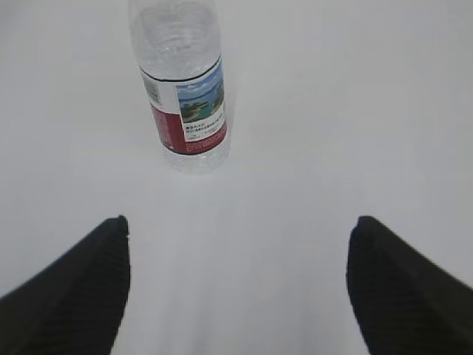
What tool-frame translation puts the tip on the bottle?
(A) left: 1.4 inches, up: 0.1 inches, forward: 7.4 inches (B) right: 1.4 inches, up: 0.1 inches, forward: 7.4 inches
-> (A) left: 1.4 inches, up: 0.1 inches, forward: 7.4 inches
